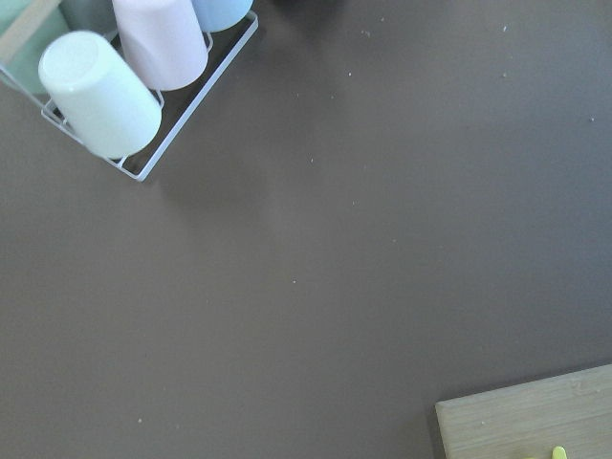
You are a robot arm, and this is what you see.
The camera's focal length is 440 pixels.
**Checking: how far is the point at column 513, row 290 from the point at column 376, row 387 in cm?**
18.5 centimetres

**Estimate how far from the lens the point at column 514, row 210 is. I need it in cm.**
50.6 centimetres

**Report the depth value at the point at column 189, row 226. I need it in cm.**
49.3 centimetres

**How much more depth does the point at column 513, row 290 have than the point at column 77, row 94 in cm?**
14.9 centimetres

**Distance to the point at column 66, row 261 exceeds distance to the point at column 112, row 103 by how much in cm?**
11.7 centimetres

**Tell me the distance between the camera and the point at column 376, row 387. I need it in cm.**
46.8 centimetres

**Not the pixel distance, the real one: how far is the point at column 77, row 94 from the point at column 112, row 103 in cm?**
2.8 centimetres

